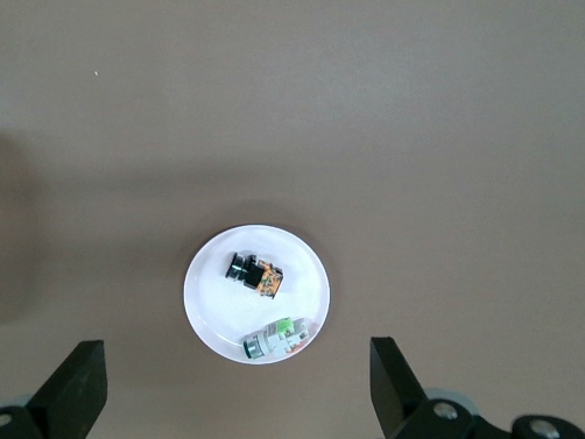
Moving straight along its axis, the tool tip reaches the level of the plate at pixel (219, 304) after 40.9 cm.
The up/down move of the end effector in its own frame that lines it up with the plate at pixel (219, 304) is 14.6 cm down.
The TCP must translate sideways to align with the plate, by 4.7 cm to the left.
